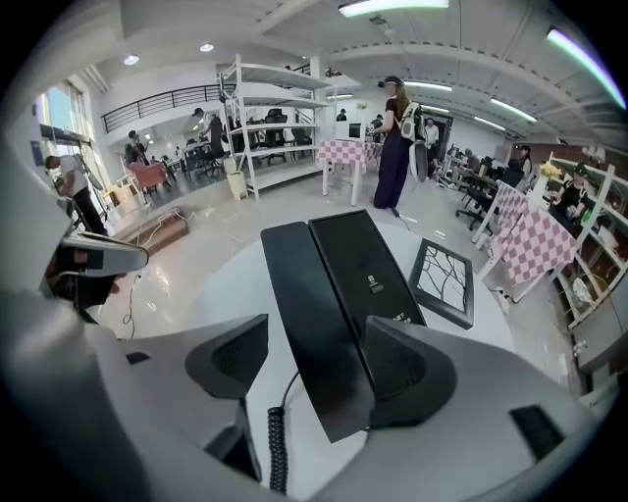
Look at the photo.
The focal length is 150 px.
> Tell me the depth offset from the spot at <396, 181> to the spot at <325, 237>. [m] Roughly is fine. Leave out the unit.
-1.4
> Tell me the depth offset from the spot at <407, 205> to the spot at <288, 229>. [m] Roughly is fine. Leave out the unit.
-1.8
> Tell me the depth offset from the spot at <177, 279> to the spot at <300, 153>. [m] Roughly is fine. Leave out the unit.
2.5
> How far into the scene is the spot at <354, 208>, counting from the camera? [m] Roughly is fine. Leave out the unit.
1.8
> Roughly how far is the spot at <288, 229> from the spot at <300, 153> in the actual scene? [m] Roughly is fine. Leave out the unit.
4.2
